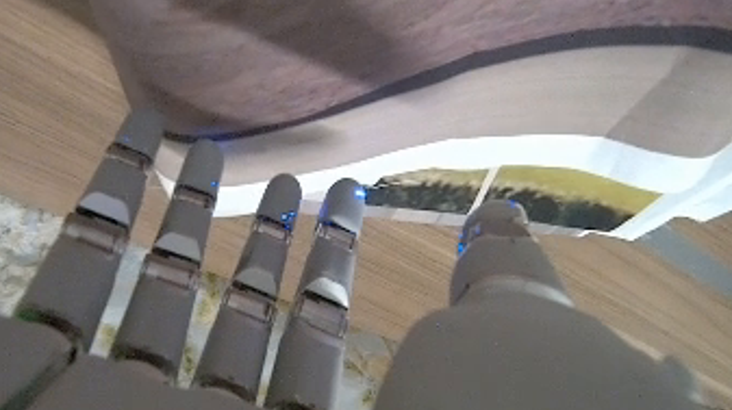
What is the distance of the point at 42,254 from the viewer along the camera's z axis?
34.0 cm

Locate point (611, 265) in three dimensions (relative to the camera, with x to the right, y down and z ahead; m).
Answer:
(0.164, 0.042, 0.374)

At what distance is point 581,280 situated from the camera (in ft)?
1.297

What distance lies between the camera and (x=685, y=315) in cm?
43.5

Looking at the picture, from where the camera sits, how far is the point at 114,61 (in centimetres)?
22.8

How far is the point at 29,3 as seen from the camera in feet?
0.673

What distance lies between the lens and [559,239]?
352 millimetres

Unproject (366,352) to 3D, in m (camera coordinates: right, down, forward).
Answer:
(-0.002, 0.141, 0.494)

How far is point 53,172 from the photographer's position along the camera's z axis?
305mm

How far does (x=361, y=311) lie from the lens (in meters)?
0.474

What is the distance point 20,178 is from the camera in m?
0.313
